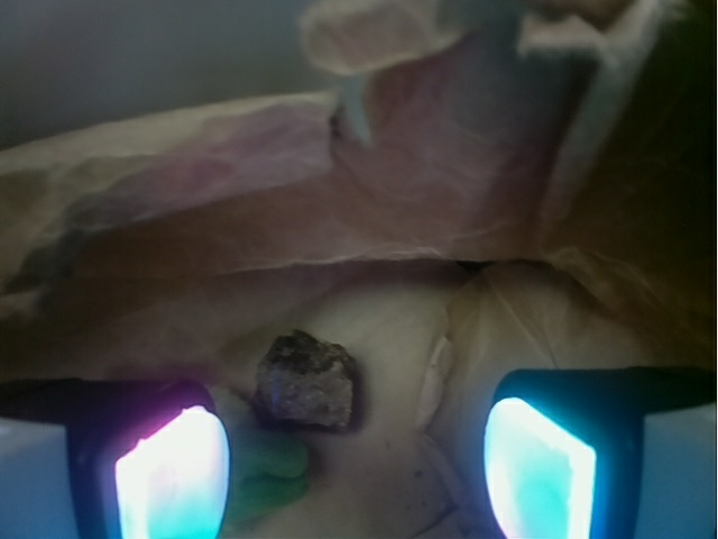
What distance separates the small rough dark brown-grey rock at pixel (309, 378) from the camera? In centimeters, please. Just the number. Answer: 9.9
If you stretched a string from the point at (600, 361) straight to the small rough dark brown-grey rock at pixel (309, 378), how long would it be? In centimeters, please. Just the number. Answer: 9.5
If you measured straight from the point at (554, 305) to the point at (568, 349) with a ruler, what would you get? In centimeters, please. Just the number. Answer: 1.6
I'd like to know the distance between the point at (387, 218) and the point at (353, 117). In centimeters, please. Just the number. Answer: 2.7
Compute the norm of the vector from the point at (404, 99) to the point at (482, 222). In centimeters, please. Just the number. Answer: 3.1
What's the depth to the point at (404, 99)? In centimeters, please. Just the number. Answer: 4.8
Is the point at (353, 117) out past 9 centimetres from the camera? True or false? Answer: False
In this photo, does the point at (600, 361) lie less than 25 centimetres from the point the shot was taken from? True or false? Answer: True
